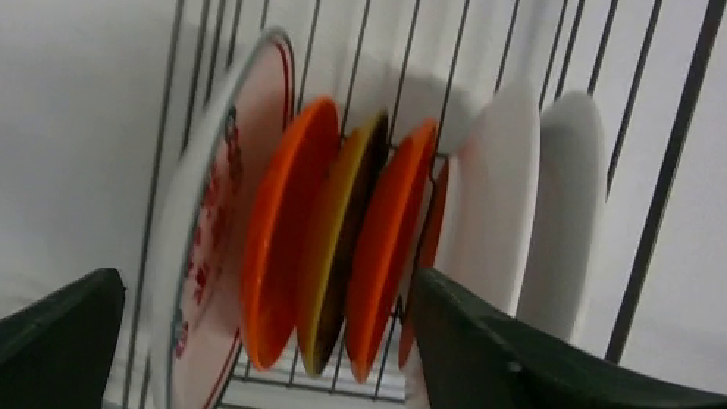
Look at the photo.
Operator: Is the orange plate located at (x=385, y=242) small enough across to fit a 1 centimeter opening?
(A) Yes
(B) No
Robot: (B) No
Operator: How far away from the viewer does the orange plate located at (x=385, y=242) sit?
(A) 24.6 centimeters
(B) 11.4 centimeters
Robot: (A) 24.6 centimeters
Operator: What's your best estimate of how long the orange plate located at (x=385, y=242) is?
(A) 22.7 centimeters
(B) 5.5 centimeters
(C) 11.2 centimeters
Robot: (C) 11.2 centimeters
